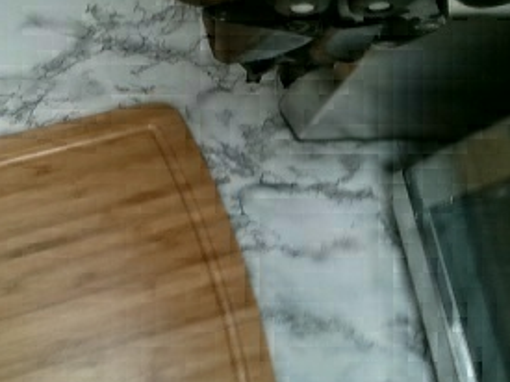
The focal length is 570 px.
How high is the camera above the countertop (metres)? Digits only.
0.408

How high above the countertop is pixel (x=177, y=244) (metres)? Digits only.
0.018

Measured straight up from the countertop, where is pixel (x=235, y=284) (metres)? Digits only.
0.017

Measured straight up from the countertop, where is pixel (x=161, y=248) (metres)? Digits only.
0.018

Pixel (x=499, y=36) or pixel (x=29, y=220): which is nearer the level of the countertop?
pixel (x=29, y=220)

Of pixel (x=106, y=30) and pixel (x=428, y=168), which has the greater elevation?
pixel (x=428, y=168)

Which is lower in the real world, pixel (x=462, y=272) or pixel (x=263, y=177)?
pixel (x=263, y=177)

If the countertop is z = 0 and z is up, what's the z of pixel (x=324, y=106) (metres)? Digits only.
0.079

